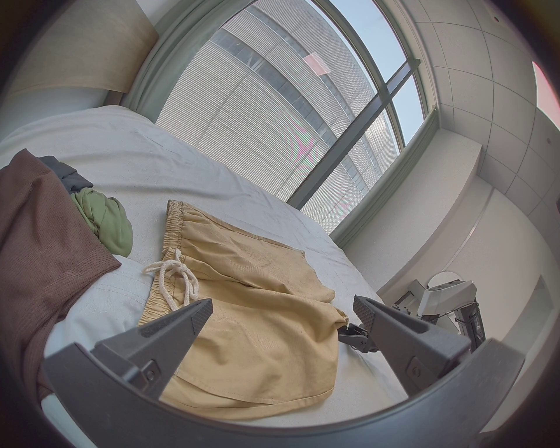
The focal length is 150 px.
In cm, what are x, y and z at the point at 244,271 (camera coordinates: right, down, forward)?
(-5.8, 7.8, 24.2)

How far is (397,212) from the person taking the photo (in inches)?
67.11

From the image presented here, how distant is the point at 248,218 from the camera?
0.530 meters

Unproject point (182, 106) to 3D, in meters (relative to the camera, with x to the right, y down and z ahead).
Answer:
(-0.637, -0.772, 0.724)

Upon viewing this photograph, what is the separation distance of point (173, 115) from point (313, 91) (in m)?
1.089

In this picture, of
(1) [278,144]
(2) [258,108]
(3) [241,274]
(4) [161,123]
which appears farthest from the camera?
(1) [278,144]

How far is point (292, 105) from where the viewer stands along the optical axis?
39.87 inches

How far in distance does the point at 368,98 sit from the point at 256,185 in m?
1.535

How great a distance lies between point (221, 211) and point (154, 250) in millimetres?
263

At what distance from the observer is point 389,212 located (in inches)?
70.13

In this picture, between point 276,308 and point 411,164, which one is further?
point 411,164

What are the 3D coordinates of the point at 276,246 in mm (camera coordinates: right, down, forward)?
(-9, 71, 492)

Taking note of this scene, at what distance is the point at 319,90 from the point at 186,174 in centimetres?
128.0

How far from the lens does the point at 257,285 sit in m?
0.249

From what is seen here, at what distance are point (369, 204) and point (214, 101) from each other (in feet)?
6.272

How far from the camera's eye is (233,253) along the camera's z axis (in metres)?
0.249

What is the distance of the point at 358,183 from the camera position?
1673mm

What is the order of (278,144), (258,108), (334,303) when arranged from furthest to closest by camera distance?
1. (278,144)
2. (258,108)
3. (334,303)

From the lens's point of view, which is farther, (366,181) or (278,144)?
(366,181)

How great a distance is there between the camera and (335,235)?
1.831 metres

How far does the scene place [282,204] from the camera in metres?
1.160

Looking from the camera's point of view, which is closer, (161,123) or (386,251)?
(161,123)

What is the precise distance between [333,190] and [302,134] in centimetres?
68.7
